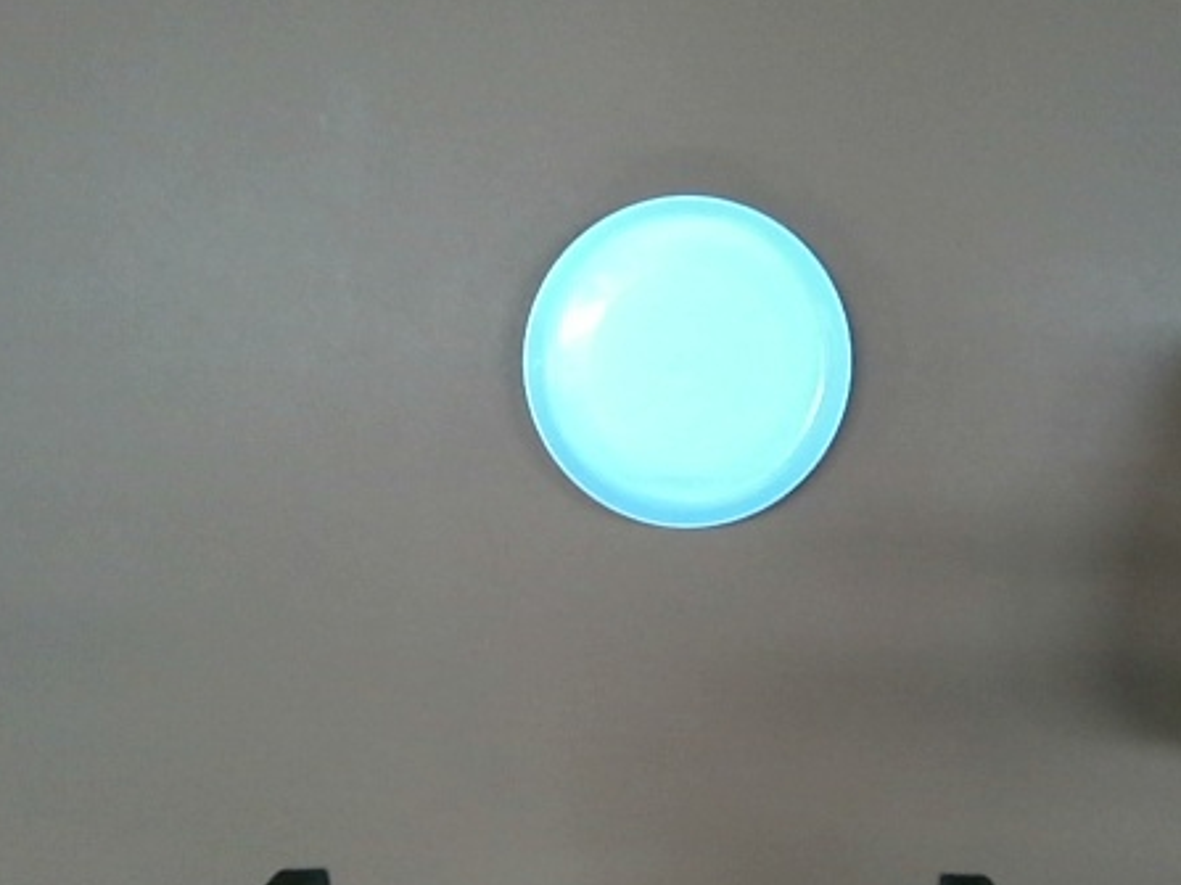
<question>Teleop here, how wide is the blue plate at <685, 334> so I can set the jaws in inches?</question>
<answer>7.3</answer>
<question>Estimate the camera's range to the blue plate at <685, 334>. Report lengths in inches.</question>
<answer>23.2</answer>
